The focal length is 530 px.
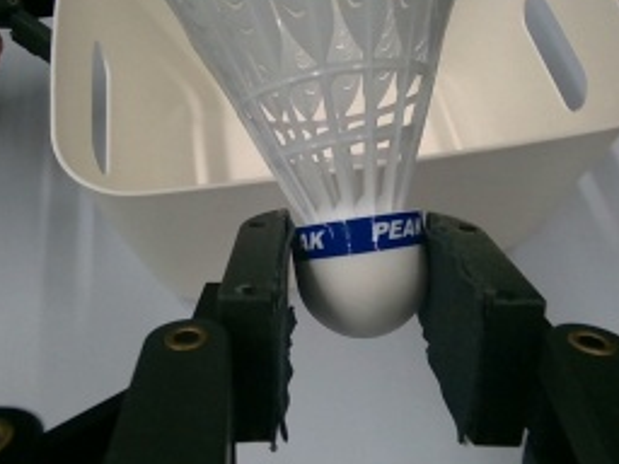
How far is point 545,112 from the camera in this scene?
1.043 ft

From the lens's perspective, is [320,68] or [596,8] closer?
[320,68]

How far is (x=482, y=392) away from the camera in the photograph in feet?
0.251

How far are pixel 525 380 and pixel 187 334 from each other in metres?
0.048

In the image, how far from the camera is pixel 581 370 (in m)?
0.063

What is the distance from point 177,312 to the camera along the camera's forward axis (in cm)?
33.0

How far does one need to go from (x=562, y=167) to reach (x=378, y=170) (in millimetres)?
189

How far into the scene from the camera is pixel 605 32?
26.1cm

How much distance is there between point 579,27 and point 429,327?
0.256 m

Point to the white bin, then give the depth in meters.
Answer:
(588, 107), 0.279 meters

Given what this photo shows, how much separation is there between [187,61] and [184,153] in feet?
0.218

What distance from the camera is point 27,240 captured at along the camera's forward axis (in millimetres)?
352

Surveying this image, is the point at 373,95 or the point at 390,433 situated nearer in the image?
the point at 373,95

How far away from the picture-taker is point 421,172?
0.220m

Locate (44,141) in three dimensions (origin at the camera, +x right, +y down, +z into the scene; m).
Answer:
(-0.198, -0.068, 0.388)

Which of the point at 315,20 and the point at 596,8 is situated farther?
the point at 596,8

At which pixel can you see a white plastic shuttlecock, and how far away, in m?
(337, 107), 0.083 m

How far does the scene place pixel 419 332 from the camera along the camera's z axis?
33.2 centimetres

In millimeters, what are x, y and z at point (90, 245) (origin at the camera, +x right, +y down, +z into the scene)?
(-147, 9, 352)
